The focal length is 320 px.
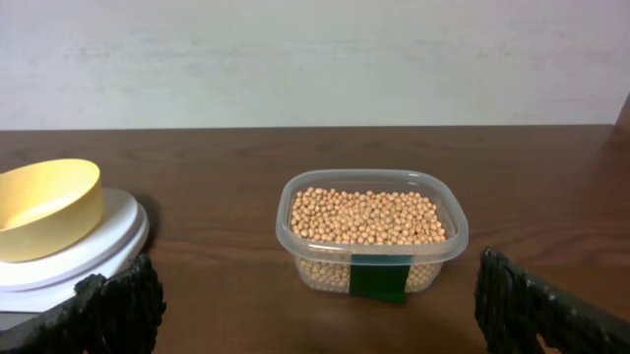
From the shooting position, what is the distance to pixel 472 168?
18.20 inches

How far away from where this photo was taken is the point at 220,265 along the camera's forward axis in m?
0.321

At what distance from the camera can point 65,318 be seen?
0.065m

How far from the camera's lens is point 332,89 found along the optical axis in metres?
0.587

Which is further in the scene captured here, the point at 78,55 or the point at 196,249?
the point at 78,55

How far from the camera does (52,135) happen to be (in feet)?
2.078

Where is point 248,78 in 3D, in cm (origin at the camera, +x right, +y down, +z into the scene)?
(-11.4, -17.5, 57.4)

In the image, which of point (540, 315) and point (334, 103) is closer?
point (540, 315)

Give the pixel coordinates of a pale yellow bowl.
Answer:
(44,206)

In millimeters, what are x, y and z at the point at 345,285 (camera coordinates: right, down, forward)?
(29, 96, 278)

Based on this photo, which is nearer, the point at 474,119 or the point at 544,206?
the point at 544,206

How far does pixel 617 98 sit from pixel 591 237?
17.44 inches

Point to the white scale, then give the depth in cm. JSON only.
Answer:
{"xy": [109, 228], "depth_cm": 31.5}

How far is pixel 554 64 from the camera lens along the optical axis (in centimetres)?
56.4

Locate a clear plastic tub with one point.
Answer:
(330, 267)

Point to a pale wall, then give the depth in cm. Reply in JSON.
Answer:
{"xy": [315, 59], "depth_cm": 55.8}

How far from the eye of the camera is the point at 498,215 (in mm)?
368

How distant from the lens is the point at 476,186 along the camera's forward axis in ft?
1.386

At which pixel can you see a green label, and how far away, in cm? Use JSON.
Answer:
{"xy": [380, 278], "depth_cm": 26.6}

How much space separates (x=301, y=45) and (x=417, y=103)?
24.1 centimetres

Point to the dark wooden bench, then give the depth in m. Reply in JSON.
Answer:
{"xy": [197, 168], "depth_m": 0.491}

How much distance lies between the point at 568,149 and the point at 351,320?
474mm

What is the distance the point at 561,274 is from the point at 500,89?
1.336ft
